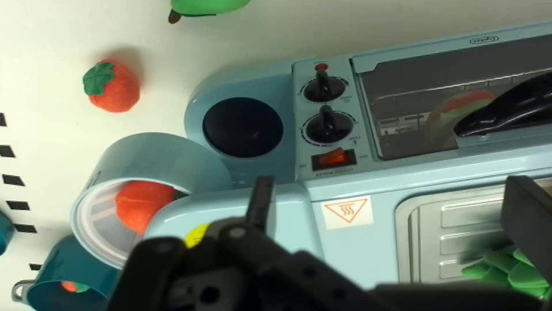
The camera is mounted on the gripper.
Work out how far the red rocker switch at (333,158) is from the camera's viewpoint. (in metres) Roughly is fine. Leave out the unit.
0.30
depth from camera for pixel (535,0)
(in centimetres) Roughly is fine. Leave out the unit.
40
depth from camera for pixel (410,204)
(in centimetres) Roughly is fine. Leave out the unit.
29
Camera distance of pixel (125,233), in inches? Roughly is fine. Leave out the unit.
15
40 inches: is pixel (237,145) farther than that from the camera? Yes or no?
No
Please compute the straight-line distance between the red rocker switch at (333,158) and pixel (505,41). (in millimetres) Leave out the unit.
218
